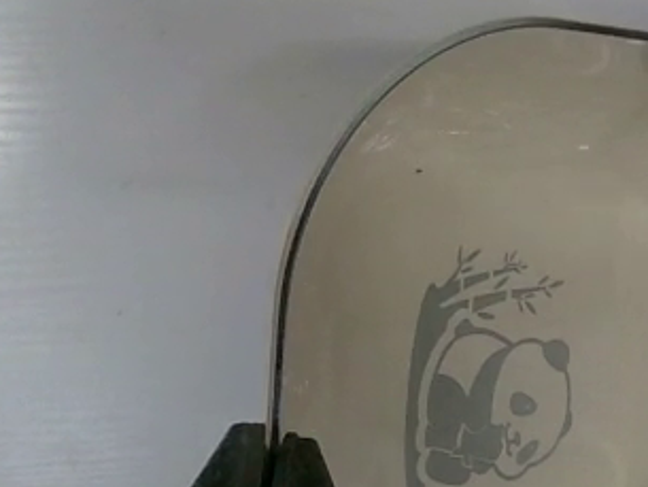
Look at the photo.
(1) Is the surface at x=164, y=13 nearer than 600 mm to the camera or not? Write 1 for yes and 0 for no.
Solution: 1
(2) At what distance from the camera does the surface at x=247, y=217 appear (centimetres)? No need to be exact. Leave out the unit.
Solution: 32
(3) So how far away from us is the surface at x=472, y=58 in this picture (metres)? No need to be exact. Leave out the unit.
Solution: 0.16
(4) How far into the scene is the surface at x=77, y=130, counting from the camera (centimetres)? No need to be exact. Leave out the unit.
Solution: 30
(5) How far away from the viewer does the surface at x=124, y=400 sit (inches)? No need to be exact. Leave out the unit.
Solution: 13
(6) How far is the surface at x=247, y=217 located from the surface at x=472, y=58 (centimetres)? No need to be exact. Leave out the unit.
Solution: 17
